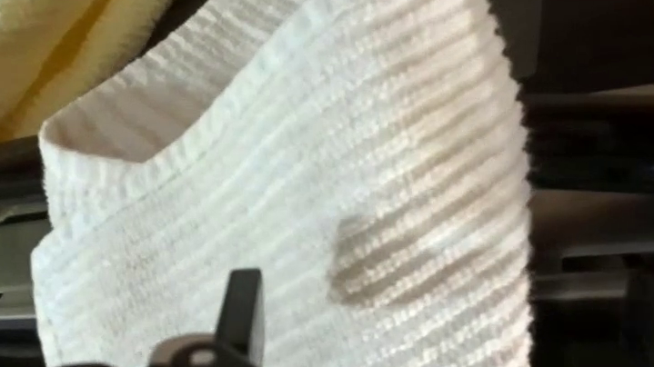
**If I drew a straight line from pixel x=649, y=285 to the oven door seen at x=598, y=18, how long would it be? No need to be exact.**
0.18 meters

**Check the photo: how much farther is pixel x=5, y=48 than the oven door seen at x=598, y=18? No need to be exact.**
0.07 meters

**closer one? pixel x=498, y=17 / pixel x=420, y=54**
Pixel x=420, y=54

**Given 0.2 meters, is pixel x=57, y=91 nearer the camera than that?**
No

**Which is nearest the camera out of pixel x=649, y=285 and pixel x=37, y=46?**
Pixel x=649, y=285

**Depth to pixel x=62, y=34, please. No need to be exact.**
0.42 meters

